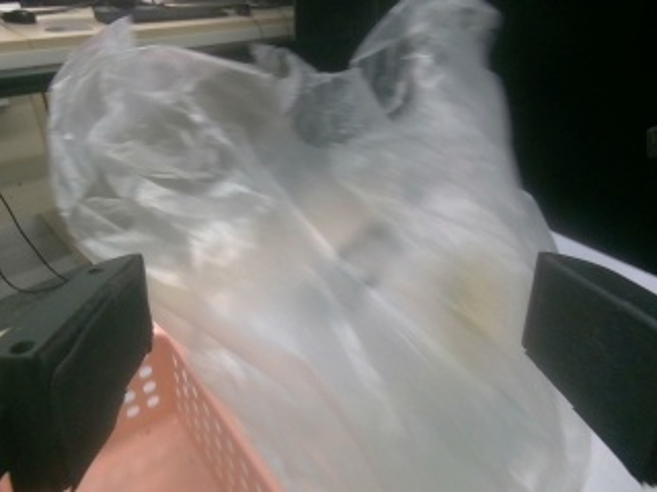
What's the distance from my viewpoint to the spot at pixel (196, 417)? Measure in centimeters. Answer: 28.6 cm
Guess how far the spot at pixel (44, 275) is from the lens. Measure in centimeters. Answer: 137.8 cm
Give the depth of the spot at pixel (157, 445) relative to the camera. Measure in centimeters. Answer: 30.8 cm
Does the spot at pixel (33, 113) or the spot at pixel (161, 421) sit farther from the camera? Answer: the spot at pixel (33, 113)
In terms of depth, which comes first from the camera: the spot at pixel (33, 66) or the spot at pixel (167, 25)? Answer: the spot at pixel (33, 66)
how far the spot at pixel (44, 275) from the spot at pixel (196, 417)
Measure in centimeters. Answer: 137.8 cm
